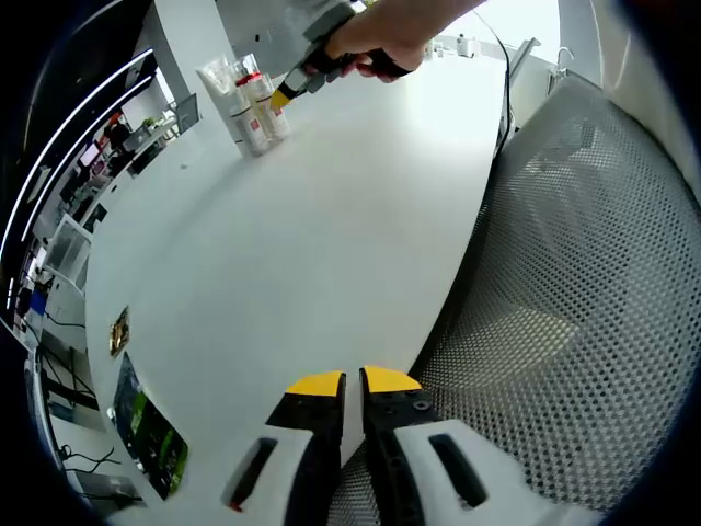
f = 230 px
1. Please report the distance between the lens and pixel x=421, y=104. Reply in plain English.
Close to 0.334 meters.
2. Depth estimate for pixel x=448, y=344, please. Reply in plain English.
About 0.139 meters.
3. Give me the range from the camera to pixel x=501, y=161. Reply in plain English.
About 0.228 meters.
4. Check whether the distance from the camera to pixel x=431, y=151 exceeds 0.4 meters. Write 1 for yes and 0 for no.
0
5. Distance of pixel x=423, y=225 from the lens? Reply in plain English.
The camera is 0.188 meters from pixel x=423, y=225.
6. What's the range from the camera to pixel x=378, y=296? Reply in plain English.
That's 0.162 meters.
